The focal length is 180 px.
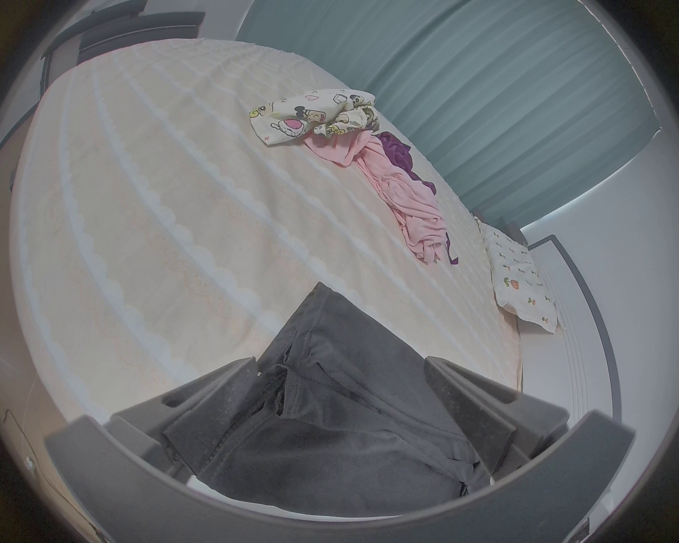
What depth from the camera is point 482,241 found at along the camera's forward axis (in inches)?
32.75

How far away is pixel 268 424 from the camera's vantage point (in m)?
0.106

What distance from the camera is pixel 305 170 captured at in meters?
0.257

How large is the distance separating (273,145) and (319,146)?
8.8cm

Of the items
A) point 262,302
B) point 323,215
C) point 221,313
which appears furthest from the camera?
point 323,215

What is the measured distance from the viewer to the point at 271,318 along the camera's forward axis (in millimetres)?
154

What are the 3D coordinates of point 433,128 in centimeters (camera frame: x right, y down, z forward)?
(68.1, -102.8, 101.7)

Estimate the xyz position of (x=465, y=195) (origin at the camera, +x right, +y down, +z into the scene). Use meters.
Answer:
(1.018, -0.614, 1.231)

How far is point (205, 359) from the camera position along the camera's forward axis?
0.367 ft

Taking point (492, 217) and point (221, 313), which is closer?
point (221, 313)

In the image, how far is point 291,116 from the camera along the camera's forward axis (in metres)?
0.229

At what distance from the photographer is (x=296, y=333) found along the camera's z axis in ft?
0.494

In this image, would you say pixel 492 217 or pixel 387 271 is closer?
pixel 387 271

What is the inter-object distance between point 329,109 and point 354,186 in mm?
145

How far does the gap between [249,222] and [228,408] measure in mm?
164

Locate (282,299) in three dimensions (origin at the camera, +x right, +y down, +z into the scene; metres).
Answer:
(-0.052, 0.026, 0.167)

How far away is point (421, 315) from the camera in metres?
0.273

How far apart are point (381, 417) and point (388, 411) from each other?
0.036ft

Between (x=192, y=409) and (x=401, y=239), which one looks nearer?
(x=192, y=409)

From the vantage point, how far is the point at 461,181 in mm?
1178

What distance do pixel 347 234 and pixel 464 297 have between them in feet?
1.202

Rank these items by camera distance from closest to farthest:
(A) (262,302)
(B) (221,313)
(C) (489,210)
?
(B) (221,313) < (A) (262,302) < (C) (489,210)

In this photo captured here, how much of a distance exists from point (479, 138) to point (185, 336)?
1.673 metres
